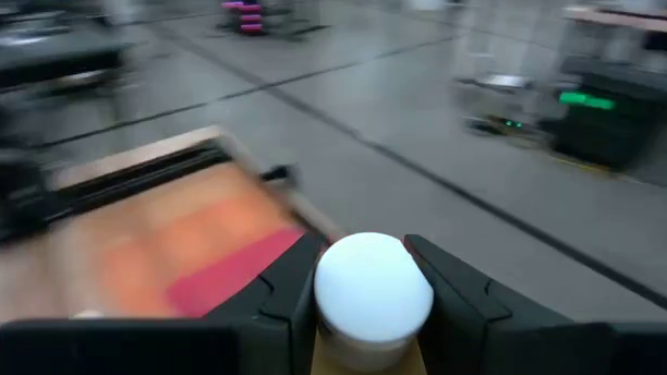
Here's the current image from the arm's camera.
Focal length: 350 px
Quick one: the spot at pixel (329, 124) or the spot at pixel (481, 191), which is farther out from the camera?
spot at pixel (329, 124)
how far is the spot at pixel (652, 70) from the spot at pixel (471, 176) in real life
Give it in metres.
1.54
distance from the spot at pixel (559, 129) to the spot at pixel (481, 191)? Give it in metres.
0.90
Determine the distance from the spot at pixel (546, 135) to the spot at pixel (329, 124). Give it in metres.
1.66
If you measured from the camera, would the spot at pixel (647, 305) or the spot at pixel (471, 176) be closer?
spot at pixel (647, 305)
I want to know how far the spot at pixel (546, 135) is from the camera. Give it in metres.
2.68
